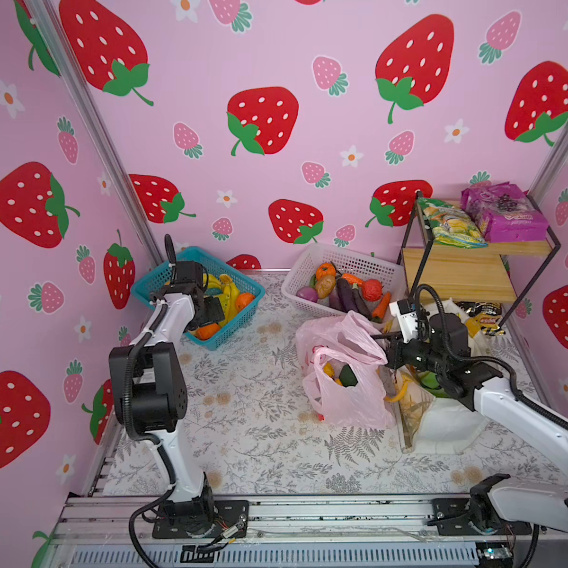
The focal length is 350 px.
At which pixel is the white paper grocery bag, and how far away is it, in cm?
(449, 426), 76.2 cm
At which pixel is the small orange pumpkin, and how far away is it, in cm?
(324, 269), 117.7 cm
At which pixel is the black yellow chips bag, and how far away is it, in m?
(483, 317), 1.003 m
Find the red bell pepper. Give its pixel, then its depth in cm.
(372, 290), 110.5 cm
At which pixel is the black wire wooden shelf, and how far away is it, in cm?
(430, 270), 86.4 cm
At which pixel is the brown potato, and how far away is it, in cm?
(325, 284), 111.6 cm
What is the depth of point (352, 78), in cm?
81.8
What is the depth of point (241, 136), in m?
0.92
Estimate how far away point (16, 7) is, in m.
0.66
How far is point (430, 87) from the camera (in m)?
0.83
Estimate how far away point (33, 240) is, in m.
0.69
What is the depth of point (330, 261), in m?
1.20
